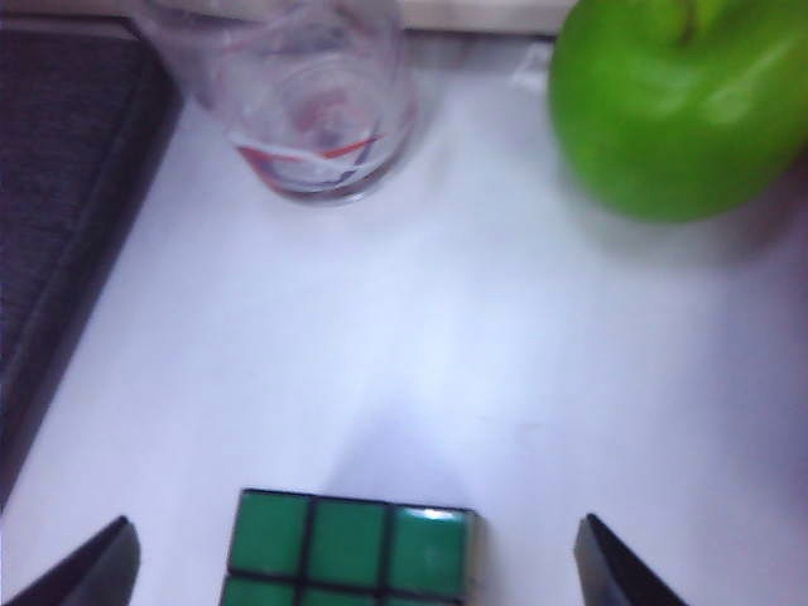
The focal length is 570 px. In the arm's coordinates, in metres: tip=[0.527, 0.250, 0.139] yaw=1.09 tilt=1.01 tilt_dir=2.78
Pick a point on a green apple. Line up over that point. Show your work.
Green apple: pixel (682, 106)
Spot straight below the gripper: (419, 545)
Gap right in the picture ~ 0.075 m
Gap up in the picture ~ 0.110 m
Picture right, in the arm's axes = (cos(yaw), sin(yaw)) = (cos(1.09), sin(1.09)) = (0.462, 0.887)
Picture up, in the arm's axes = (-sin(yaw), cos(yaw)) = (-0.887, 0.462)
Move = gap right * picture right + gap up * picture up = 0.075 * (0.462, 0.887) + 0.110 * (-0.887, 0.462) = (-0.063, 0.117) m
New position = tip + move = (0.527, 0.250) + (-0.063, 0.117) = (0.464, 0.367) m
Distance to move = sqrt((-0.063)**2 + 0.117**2) = 0.133 m
Already lined up (within 0.02 m)? 0.133 >= 0.02, so no
